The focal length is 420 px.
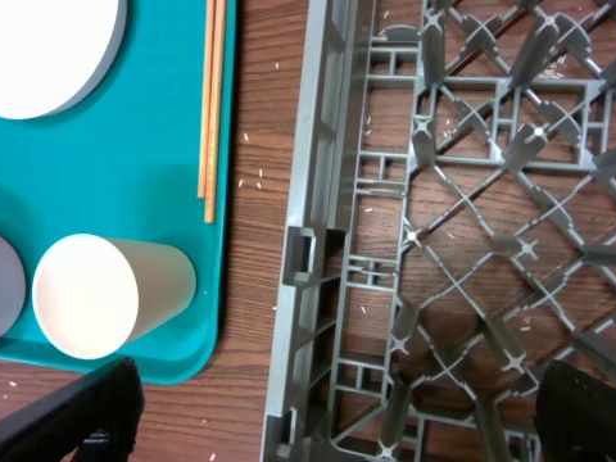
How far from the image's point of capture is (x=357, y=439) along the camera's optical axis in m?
0.292

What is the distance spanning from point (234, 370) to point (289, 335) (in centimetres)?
14.3

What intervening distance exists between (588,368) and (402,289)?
0.412 ft

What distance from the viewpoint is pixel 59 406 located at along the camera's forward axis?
73mm

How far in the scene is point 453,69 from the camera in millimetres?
271

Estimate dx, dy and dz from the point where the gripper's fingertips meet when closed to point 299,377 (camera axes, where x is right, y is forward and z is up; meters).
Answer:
(-0.011, 0.135, -0.046)

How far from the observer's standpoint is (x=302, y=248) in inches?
8.55

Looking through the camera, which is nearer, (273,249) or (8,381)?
(273,249)

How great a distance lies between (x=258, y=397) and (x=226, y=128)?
205 millimetres

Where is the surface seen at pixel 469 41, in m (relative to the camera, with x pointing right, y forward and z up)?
(0.100, 0.250, 0.117)

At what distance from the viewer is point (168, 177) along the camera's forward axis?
0.347m

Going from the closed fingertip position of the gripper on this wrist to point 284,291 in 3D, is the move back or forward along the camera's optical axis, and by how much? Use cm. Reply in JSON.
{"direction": "forward", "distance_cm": 11.3}

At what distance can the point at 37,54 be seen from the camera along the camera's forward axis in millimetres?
385

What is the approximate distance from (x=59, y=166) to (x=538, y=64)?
1.256ft

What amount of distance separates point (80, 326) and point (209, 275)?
0.315 ft

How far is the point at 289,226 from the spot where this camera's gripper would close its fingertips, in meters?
0.120

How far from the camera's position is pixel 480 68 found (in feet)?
0.879

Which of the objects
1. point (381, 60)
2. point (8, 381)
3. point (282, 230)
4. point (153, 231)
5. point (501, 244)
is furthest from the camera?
point (8, 381)

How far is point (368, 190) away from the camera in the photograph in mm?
286

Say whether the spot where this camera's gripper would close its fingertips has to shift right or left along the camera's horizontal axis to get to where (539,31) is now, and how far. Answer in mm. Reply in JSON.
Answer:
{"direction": "right", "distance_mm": 100}

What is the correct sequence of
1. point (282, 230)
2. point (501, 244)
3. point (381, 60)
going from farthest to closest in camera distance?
point (282, 230)
point (381, 60)
point (501, 244)

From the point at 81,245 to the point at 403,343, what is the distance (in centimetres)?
20.3

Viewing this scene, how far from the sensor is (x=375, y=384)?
287 mm

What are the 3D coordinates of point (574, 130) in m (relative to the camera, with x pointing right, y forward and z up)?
(0.158, 0.234, 0.060)

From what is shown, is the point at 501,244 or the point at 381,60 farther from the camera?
the point at 381,60

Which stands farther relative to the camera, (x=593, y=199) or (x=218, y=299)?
(x=218, y=299)

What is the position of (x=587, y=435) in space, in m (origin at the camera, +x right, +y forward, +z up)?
(0.052, 0.074, -0.039)
